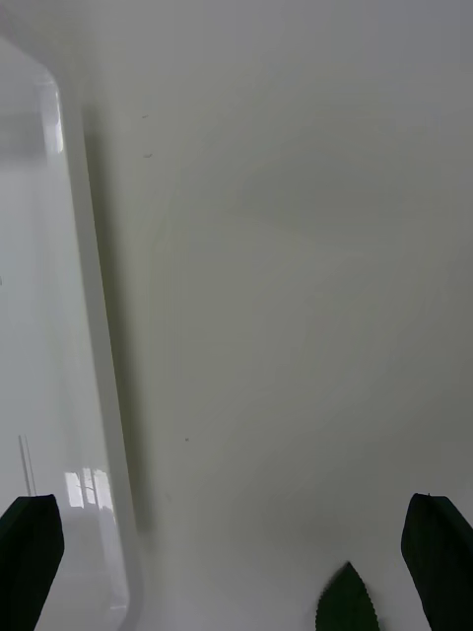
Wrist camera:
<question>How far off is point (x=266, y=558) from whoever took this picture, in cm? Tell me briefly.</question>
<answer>In this image, the depth of point (x=266, y=558) is roughly 28.5cm.</answer>
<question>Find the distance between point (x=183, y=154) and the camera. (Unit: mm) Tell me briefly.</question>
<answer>From where the picture was taken, point (x=183, y=154) is about 258mm away.</answer>
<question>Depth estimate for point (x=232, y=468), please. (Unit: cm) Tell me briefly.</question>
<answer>From where the picture was taken, point (x=232, y=468) is about 27.9cm away.</answer>
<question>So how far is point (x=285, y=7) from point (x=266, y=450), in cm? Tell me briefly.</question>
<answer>Straight-line distance, point (x=285, y=7) to point (x=266, y=450): 29.7cm.</answer>
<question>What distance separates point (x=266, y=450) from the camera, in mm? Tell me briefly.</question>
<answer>Point (x=266, y=450) lies at roughly 276mm from the camera.</answer>
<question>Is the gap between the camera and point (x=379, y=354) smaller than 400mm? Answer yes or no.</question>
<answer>Yes</answer>
